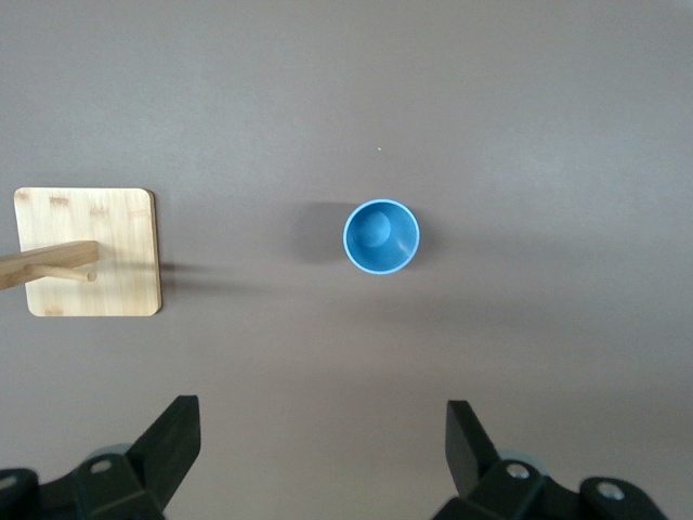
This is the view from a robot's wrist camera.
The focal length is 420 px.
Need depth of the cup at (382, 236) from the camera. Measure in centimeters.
Roughly 53.8 centimeters from the viewpoint.

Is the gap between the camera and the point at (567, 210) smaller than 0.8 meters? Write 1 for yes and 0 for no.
1

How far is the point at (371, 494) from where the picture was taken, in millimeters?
606 millimeters or so.

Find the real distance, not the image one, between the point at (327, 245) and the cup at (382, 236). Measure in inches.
That's roughly 2.8 inches.

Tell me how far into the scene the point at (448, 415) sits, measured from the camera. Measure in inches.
Around 6.0 inches.

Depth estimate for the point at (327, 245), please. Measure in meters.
About 0.541 meters.

